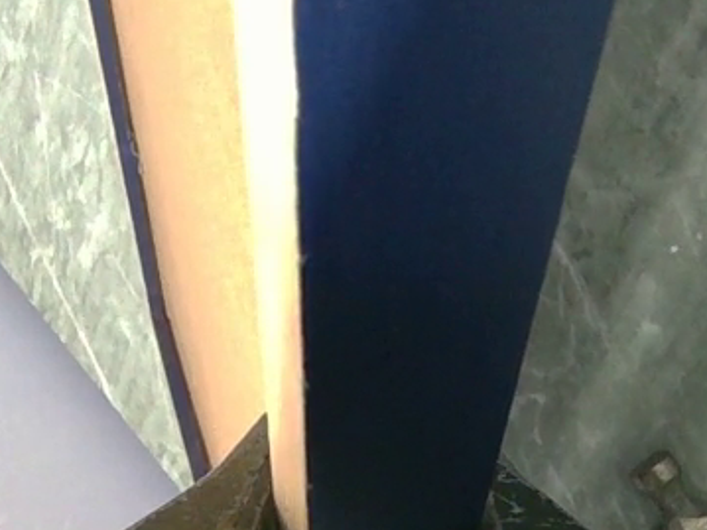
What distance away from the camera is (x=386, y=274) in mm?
69

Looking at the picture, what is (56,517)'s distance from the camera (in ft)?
1.808

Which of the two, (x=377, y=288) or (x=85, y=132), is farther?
(x=85, y=132)

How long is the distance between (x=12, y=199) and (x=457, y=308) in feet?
1.960

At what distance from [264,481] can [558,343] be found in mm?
276

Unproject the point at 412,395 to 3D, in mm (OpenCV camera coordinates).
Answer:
(6, 12, 79)

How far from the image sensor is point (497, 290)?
0.245 feet

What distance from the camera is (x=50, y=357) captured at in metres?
0.644

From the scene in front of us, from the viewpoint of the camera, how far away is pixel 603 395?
35.3cm

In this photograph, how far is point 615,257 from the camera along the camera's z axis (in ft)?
1.104

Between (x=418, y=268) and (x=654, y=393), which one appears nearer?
(x=418, y=268)

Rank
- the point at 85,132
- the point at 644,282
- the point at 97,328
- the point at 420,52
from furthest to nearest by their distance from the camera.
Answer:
the point at 97,328, the point at 85,132, the point at 644,282, the point at 420,52

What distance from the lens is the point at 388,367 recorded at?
75 mm

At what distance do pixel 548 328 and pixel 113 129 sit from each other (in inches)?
11.81

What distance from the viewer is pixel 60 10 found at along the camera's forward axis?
0.534 m

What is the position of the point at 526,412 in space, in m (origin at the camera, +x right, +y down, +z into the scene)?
(0.080, 0.068, 0.381)

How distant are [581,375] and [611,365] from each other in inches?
0.58

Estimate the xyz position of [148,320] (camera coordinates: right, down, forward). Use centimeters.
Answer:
(-12.8, 3.6, 54.8)

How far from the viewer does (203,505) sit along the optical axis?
0.096 metres

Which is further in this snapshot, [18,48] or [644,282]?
[18,48]

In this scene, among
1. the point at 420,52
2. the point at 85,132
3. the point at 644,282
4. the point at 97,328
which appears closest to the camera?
the point at 420,52

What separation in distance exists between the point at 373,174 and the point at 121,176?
1.613ft

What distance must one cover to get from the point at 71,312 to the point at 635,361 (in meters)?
0.405
